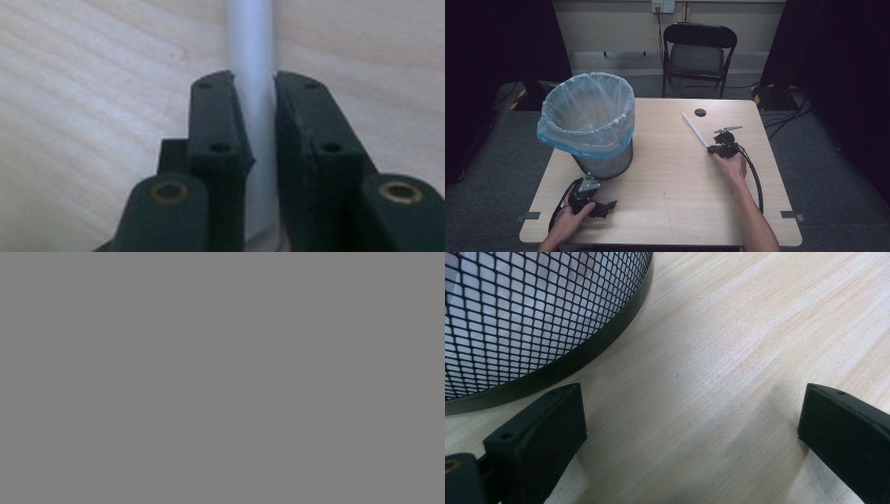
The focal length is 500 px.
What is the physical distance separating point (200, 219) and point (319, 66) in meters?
0.069

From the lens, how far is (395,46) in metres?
0.123

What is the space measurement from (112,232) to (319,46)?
67mm

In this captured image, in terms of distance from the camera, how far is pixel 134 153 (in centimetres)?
11.8

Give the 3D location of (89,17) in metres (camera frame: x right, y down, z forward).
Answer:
(-0.036, -0.030, 0.131)

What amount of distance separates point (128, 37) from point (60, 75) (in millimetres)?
20

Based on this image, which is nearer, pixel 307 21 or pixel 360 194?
pixel 360 194

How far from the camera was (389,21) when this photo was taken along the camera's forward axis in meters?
0.125

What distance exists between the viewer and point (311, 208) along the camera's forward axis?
0.248ft

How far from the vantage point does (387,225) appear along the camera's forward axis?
0.064m

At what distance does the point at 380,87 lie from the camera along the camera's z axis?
0.120 metres

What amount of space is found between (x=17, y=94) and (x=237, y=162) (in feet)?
0.250

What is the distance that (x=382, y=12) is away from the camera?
126mm

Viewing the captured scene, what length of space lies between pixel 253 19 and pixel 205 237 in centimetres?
6.1

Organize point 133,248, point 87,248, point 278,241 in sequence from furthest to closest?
point 87,248, point 278,241, point 133,248

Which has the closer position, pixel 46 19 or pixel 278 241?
pixel 278 241

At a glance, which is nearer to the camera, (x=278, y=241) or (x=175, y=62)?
(x=278, y=241)

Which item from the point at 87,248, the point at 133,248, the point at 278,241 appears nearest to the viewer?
the point at 133,248

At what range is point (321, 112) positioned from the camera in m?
0.084

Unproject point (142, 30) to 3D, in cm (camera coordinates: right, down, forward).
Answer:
(-2.1, -2.5, 12.9)

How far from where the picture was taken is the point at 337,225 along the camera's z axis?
0.251 feet

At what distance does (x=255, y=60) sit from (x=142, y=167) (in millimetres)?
38

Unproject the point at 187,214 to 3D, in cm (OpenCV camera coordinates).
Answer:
(-0.5, 1.1, 6.6)
